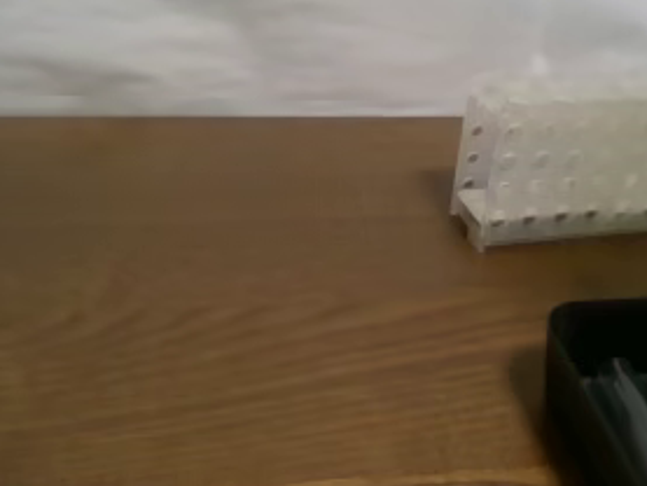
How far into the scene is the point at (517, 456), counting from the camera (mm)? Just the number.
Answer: 333
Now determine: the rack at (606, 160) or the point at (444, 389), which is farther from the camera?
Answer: rack at (606, 160)
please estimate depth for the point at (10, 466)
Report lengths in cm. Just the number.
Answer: 31.7
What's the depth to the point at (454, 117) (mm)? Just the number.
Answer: 651
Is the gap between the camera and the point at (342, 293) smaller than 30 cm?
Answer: No
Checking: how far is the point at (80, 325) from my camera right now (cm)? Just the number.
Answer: 39.5
